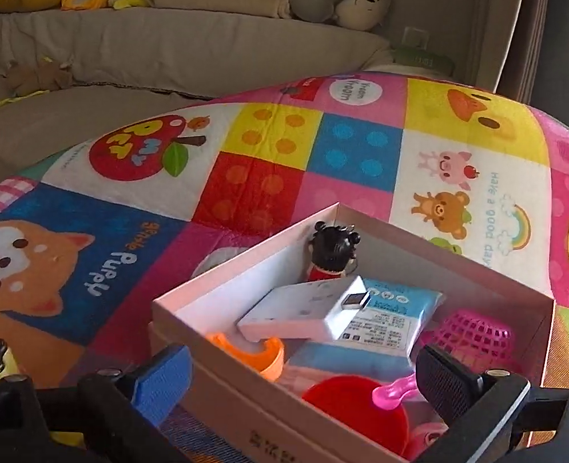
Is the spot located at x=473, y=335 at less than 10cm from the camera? no
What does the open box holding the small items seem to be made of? Cardboard
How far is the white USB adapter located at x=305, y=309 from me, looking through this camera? 25.7cm
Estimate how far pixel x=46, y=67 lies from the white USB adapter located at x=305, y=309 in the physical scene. 140.3cm
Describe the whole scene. An open, pale box of small items sits in front of a bright patchwork covering printed with cartoon animals. Behind it is a sofa with some soft toys on it. Two dark gripper fingers with blue pads reach in from the bottom of the view.
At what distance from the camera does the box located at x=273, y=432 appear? 18.4cm
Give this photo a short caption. Open box of odds and ends on a colourful mat
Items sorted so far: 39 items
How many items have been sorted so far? So far, 39 items have been sorted.
